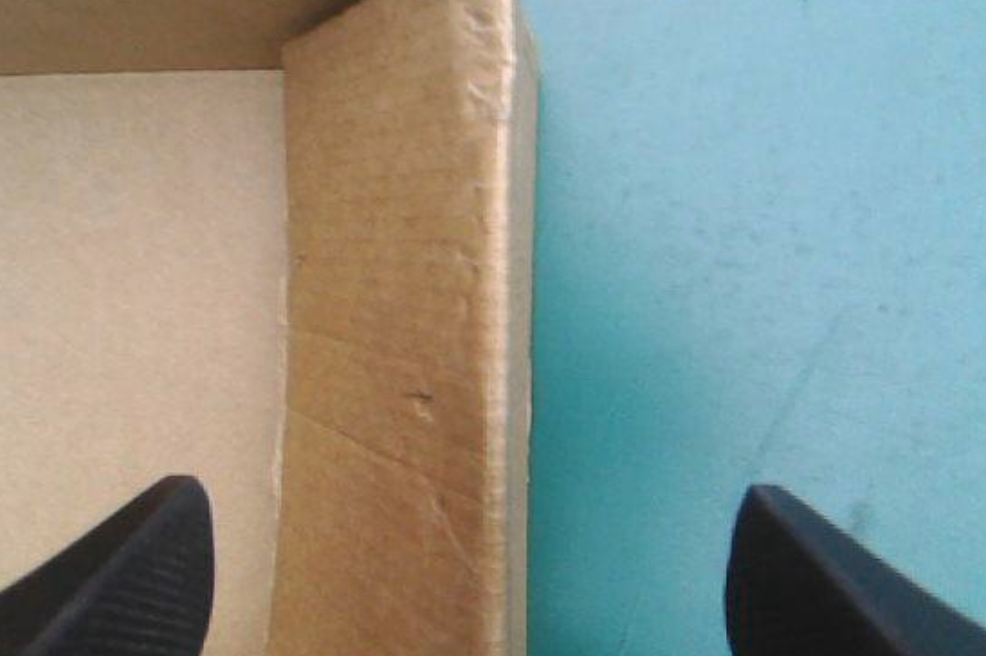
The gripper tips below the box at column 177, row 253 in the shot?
yes
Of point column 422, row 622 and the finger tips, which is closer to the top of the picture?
the finger tips
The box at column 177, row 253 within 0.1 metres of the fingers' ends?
no
